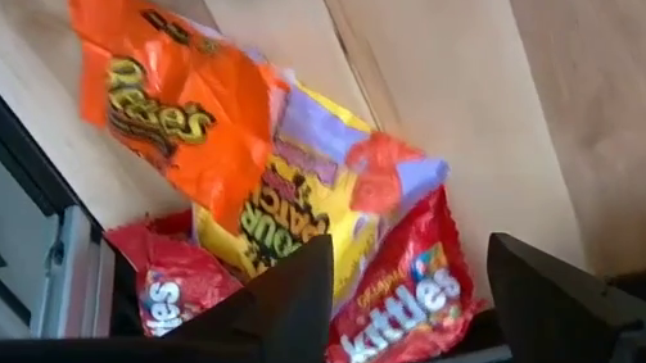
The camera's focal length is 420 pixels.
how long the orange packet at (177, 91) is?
~7.7 centimeters
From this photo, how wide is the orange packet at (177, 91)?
~4.4 centimeters
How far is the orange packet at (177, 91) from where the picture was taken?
~12.3 centimeters
